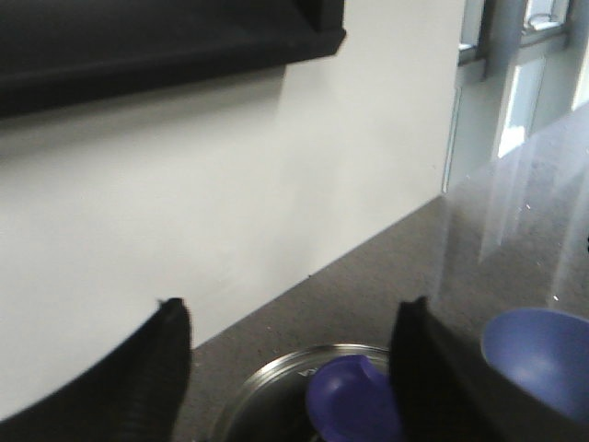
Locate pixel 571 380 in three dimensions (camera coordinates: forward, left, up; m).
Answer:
(0.451, -0.273, -0.176)

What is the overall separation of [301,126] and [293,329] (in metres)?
0.24

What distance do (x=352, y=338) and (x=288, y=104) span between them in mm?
274

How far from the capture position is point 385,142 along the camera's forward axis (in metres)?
0.64

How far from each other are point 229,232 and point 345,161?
193 millimetres

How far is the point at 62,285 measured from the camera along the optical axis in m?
0.37

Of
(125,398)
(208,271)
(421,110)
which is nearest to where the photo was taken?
(125,398)

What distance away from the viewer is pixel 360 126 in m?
0.59

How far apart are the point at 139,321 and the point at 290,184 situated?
0.22m

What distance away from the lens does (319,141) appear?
1.766 feet

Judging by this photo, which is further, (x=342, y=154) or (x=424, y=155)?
(x=424, y=155)

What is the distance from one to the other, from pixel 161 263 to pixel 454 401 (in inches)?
15.24

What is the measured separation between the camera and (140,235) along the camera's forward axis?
40.4 centimetres

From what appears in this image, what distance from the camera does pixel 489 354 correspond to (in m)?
0.43

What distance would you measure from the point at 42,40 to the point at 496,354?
1.487ft

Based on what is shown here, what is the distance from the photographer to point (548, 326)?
46.5 cm

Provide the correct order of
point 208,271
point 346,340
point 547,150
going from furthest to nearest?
1. point 547,150
2. point 346,340
3. point 208,271

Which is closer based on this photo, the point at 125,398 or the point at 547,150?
the point at 125,398

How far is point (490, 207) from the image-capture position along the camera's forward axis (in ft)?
2.61

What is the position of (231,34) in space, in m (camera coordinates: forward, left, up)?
(0.335, 0.047, 0.123)

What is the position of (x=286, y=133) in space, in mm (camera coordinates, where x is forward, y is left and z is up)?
(494, 9, 75)

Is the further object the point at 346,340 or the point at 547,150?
the point at 547,150

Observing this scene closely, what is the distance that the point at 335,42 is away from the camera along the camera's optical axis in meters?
0.41
